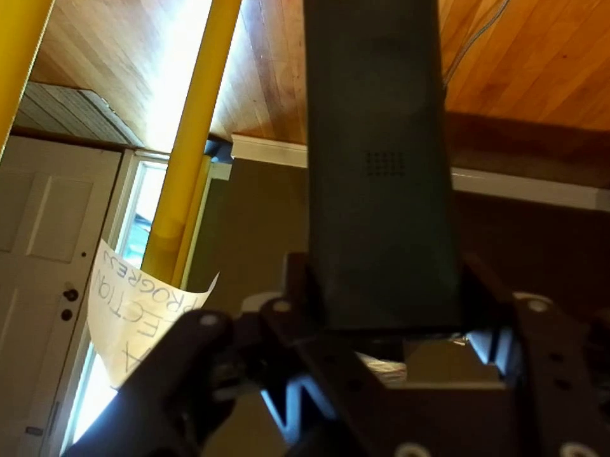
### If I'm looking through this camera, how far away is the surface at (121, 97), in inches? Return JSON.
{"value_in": 81.6}

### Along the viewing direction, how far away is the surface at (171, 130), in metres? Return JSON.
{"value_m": 2.381}

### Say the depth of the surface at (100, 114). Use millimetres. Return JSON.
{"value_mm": 2309}

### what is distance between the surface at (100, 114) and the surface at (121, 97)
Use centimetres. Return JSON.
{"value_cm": 31.1}

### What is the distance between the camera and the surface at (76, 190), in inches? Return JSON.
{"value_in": 107.2}

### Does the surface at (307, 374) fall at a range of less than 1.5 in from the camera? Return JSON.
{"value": false}

